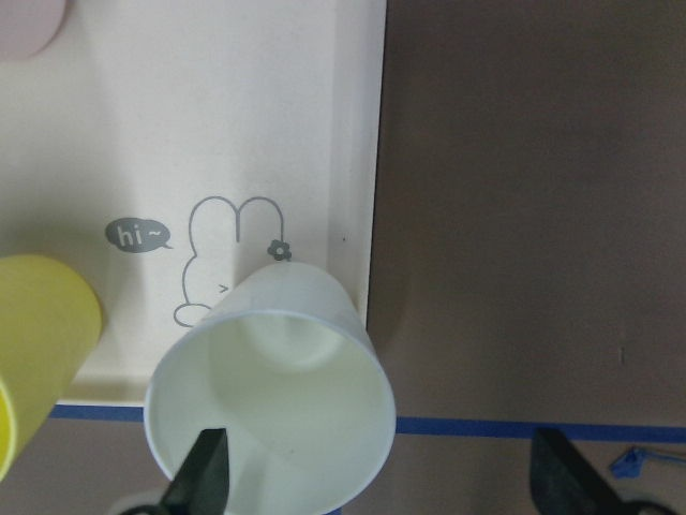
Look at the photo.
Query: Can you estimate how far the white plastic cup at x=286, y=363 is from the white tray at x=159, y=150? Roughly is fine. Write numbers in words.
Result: eleven centimetres
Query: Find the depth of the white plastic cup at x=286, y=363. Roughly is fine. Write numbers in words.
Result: twenty-four centimetres
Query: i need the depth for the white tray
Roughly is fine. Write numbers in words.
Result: twenty-one centimetres
